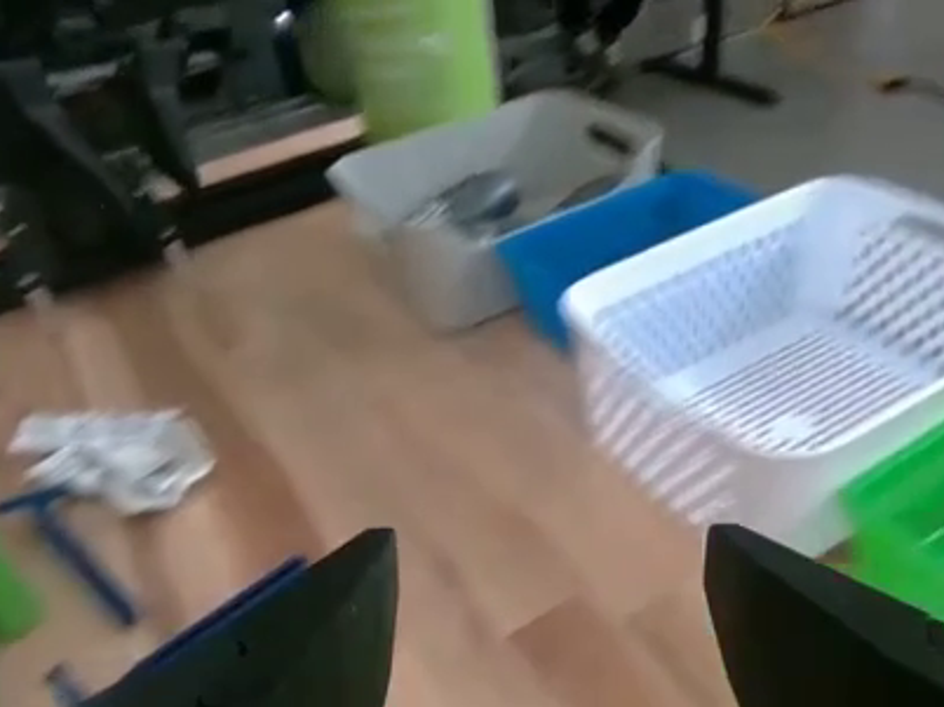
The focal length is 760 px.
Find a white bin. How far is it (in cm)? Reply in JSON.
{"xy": [808, 327], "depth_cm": 44.6}
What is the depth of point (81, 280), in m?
0.599
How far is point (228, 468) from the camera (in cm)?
41.9
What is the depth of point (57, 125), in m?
0.357
